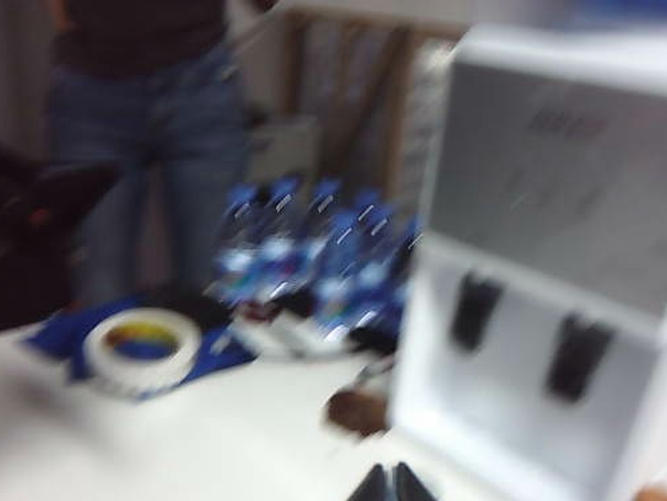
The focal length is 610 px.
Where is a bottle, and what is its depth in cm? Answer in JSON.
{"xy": [339, 260], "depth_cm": 82.6}
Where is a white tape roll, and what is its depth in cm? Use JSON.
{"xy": [125, 375], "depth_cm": 64.4}
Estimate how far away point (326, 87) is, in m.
2.608
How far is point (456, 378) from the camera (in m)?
0.648
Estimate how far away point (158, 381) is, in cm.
66.3
